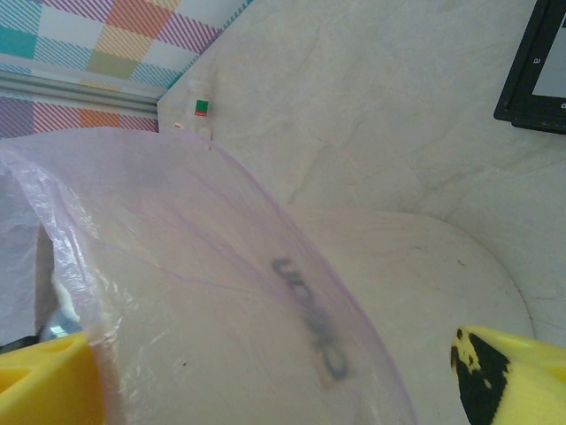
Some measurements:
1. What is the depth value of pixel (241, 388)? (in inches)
Approximately 3.8 inches.
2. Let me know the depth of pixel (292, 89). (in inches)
Around 18.6 inches.
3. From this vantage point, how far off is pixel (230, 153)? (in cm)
Close to 59.6 centimetres.
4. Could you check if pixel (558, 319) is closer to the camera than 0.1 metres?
No.
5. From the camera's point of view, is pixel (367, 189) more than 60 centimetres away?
No.
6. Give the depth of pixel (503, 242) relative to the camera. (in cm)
28.1 centimetres or so.
